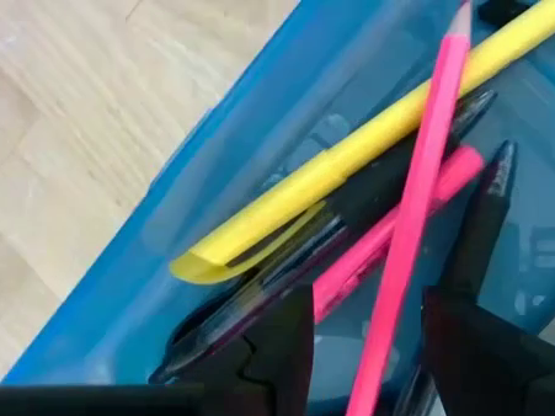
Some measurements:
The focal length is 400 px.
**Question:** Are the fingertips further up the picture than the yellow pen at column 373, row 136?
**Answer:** no

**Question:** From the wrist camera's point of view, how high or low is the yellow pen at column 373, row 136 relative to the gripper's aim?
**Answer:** 4.1 cm up

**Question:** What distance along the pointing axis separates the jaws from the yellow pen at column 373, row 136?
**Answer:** 1.4 cm

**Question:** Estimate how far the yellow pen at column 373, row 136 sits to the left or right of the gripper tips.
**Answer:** 0.3 cm to the right

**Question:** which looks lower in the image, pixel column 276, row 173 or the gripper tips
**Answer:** the gripper tips

